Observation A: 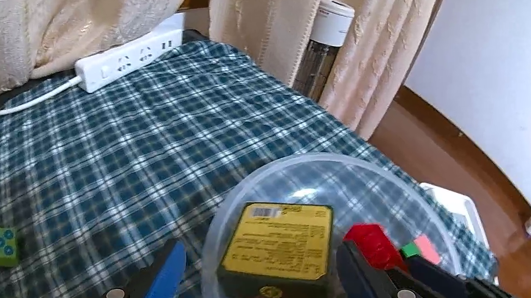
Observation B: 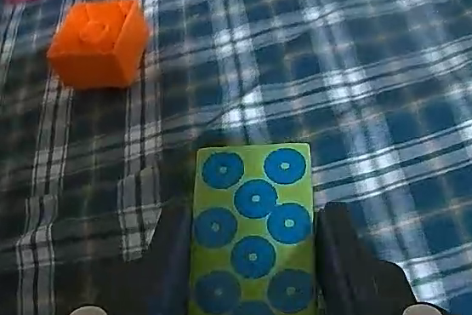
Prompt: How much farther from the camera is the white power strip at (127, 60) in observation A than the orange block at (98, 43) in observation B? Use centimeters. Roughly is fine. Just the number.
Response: 12

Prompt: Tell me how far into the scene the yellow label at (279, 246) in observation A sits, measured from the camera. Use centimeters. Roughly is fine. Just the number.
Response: 15

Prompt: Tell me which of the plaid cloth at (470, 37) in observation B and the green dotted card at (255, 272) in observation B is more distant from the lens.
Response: plaid cloth

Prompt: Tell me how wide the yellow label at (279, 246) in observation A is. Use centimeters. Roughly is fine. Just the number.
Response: 6

